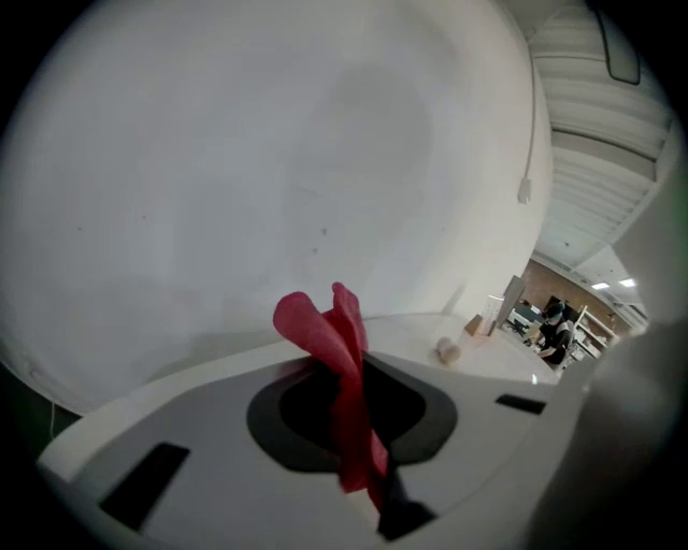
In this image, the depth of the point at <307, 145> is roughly 13 cm.
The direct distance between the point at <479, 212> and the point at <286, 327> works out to 47 cm.
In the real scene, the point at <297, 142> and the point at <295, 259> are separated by 12 cm, point to point.
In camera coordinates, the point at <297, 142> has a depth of 13 cm.
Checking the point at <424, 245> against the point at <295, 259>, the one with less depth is the point at <295, 259>.
